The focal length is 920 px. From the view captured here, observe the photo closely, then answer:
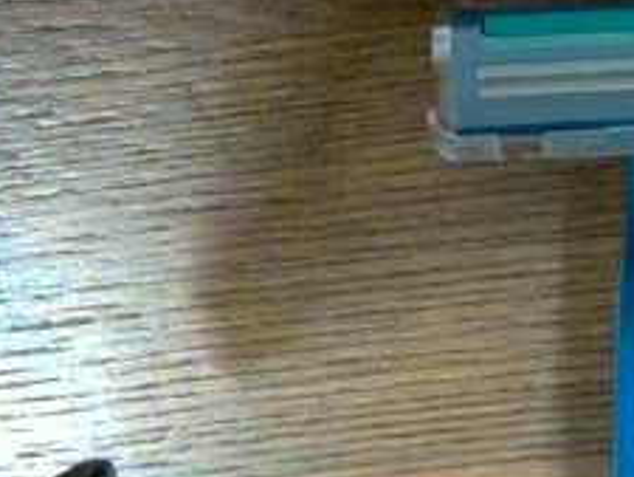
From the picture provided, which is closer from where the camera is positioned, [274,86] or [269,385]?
[274,86]

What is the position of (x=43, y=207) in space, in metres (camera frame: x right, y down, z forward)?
(-0.028, -0.004, 0.104)

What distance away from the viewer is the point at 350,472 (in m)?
0.117

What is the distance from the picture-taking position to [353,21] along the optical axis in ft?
0.284

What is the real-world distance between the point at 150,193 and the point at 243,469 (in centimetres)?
3.9

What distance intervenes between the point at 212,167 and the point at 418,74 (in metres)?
0.024

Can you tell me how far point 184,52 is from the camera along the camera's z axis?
0.092m

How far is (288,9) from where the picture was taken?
8.8 cm

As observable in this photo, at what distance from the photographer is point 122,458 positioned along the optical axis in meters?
0.122

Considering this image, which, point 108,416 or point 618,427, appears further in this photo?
point 108,416

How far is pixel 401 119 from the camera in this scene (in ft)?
0.299

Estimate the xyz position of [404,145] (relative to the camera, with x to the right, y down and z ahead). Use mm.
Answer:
(9, -9, 92)

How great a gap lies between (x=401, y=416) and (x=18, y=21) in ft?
0.195

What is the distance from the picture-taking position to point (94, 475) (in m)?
0.097

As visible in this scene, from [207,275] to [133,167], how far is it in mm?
14

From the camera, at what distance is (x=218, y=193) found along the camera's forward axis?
3.92 inches

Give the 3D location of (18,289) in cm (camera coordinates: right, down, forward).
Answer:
(-3.2, 0.5, 11.1)

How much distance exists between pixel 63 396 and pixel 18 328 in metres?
0.010

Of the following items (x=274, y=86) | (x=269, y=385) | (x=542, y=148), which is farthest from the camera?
(x=269, y=385)

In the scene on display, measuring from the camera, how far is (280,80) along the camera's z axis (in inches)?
3.60

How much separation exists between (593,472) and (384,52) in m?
0.059

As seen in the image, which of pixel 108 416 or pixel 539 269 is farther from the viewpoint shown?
pixel 108 416

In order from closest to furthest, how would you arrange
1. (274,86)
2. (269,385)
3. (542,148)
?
(542,148) < (274,86) < (269,385)
